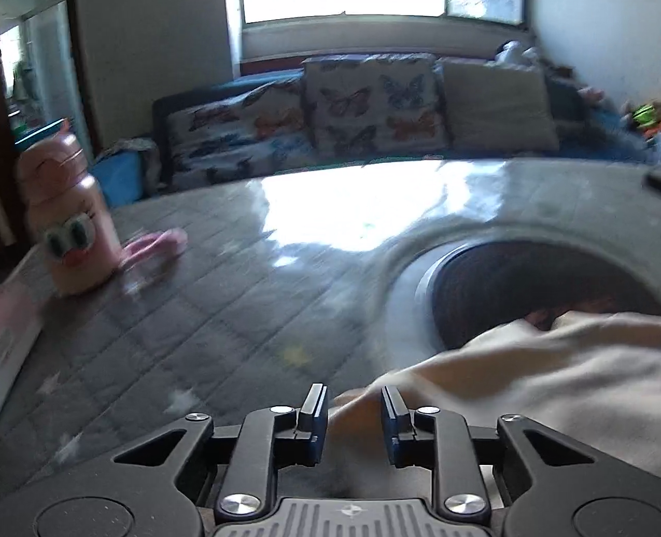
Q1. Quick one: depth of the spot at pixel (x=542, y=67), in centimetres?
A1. 175.3 centimetres

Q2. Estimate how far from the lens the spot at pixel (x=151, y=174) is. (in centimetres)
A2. 147.4 centimetres

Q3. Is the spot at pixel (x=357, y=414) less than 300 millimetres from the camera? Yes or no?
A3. yes

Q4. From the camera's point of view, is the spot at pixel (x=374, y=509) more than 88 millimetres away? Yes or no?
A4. no

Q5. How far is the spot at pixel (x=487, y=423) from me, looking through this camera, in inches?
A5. 6.6 inches

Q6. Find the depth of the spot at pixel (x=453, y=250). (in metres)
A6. 0.344 metres

